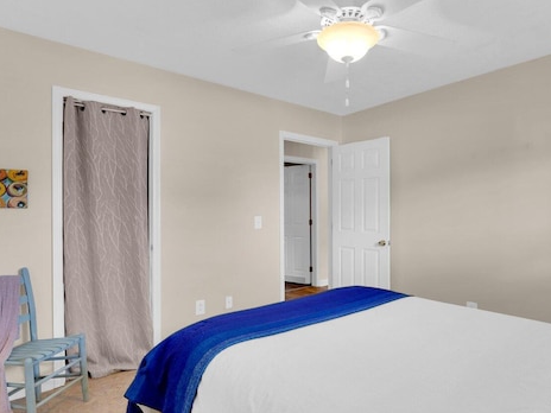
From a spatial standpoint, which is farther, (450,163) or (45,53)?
(450,163)

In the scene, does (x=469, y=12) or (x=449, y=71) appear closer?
(x=469, y=12)

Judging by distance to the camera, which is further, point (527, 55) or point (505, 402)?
point (527, 55)

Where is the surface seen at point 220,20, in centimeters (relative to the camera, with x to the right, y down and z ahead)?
(-34, -118, 238)

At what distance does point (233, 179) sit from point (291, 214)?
9.08 feet

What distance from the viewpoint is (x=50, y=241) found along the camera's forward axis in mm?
2677

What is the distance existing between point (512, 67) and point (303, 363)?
3.08m

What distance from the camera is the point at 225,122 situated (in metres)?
3.59

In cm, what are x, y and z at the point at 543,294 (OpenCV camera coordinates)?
(213, 70, 278)

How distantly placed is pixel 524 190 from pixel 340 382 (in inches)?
104

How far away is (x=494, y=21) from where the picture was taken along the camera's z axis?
7.55 feet

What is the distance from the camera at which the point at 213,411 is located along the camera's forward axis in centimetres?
127

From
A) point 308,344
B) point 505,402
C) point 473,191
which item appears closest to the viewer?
point 505,402

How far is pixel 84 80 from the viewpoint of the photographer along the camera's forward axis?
2854 mm

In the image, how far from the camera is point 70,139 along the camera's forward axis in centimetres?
277

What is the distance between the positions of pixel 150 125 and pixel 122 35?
0.75 metres

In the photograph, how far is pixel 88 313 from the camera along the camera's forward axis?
2786 millimetres

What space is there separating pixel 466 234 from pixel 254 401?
2837 millimetres

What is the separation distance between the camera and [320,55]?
2863 millimetres

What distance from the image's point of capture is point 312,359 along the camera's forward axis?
4.39 feet

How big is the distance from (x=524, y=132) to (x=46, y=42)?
3.70m

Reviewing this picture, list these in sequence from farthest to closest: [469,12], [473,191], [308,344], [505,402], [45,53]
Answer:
1. [473,191]
2. [45,53]
3. [469,12]
4. [308,344]
5. [505,402]

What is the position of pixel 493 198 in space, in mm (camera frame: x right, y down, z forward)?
(1913, -67, 3103)
